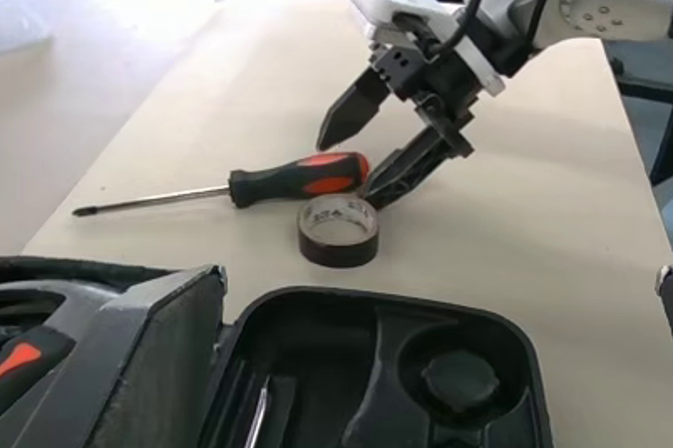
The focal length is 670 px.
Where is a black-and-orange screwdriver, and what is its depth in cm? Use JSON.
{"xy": [337, 173], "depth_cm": 43.1}
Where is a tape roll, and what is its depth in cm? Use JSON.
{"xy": [337, 223], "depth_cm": 40.3}
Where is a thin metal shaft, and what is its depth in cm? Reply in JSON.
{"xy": [263, 395], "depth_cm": 28.3}
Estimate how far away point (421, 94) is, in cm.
40.3
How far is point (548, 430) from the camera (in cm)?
26.7
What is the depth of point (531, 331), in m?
0.35
